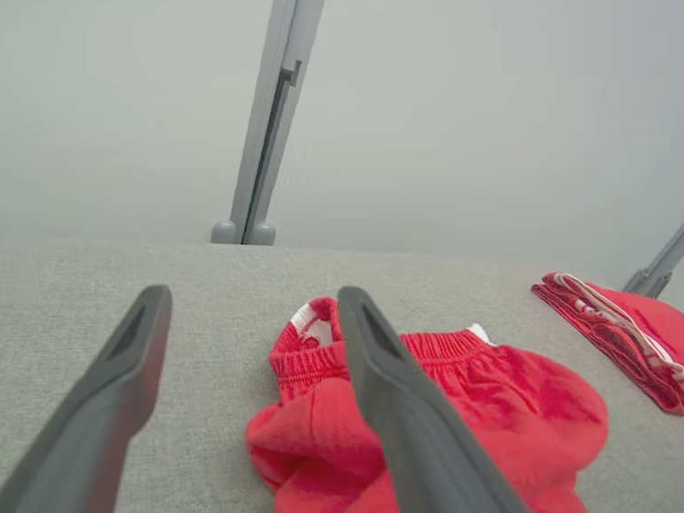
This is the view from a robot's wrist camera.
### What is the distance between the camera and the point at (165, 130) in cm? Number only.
59.0

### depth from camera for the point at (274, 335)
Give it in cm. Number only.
31.5

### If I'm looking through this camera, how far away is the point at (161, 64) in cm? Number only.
54.4

